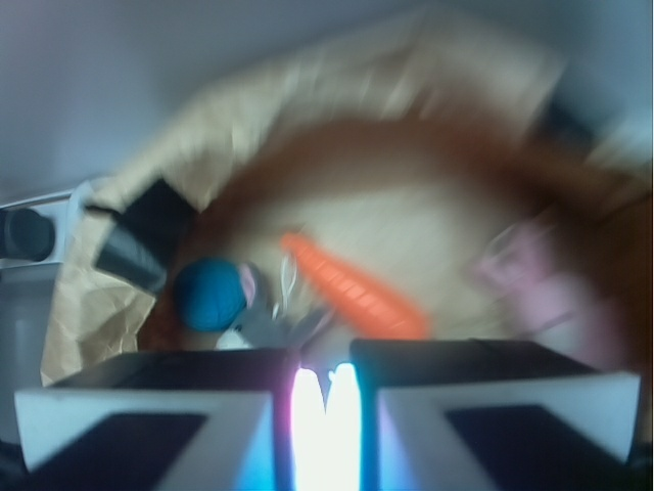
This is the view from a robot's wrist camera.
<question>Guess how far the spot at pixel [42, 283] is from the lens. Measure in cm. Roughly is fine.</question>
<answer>24 centimetres</answer>
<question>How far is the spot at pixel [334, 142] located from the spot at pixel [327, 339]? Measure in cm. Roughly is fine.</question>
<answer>11 centimetres</answer>
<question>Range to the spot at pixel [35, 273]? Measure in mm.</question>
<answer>243 millimetres</answer>
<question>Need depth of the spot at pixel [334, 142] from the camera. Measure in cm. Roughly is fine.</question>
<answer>19 centimetres</answer>
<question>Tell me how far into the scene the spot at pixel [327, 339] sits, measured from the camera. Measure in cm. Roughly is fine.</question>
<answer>20 centimetres</answer>
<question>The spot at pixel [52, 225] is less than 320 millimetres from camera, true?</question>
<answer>yes</answer>
